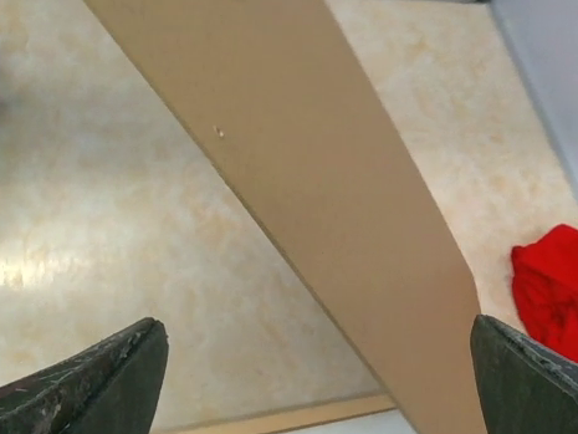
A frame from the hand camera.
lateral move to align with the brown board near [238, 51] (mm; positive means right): -35
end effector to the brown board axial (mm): 127
